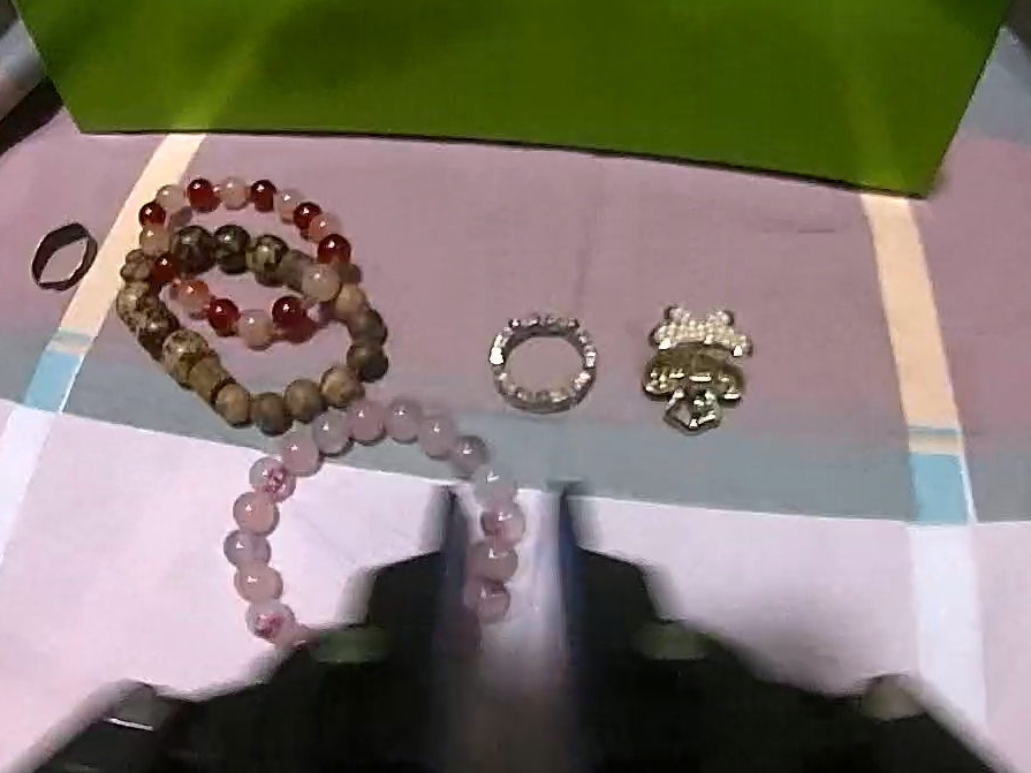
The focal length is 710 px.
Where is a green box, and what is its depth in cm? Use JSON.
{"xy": [523, 31], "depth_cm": 15.6}
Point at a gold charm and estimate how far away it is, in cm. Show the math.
Position in the image: (696, 368)
Opposite edges: (685, 433), (705, 313)
Span in pixels = sqrt((705 - 685)**2 + (433 - 313)**2) = 122 px
True span ~ 2.4 cm
Depth = focal length * true span / span in pixels = 710 * 2.4 / 122 = 14.0 cm
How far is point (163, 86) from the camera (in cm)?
18.5
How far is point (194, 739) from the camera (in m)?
0.06
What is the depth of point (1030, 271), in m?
0.16
